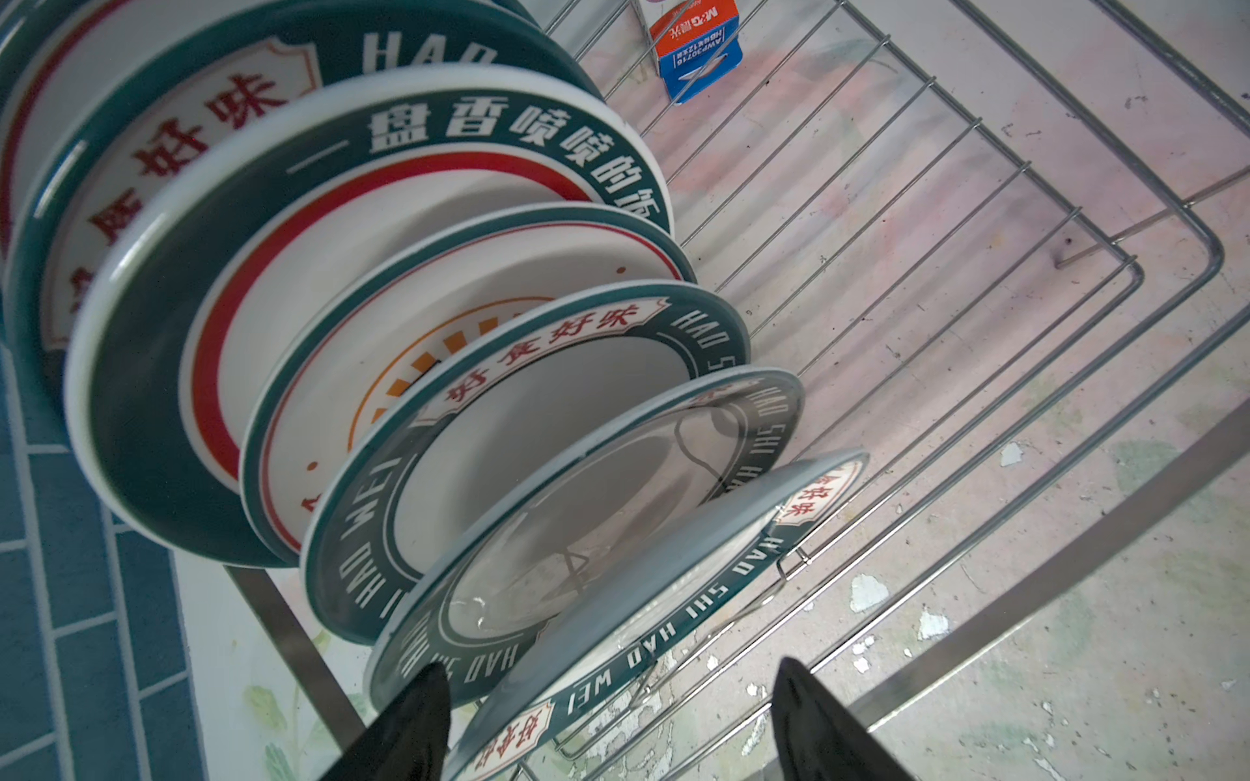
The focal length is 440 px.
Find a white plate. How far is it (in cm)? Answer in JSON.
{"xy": [514, 258], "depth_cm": 12.5}
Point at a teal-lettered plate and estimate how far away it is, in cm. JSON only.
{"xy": [375, 530], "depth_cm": 13.5}
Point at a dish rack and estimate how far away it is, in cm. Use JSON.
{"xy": [840, 150], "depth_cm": 24.9}
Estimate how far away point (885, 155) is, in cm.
24.4
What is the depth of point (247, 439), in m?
0.113
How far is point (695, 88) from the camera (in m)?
0.262
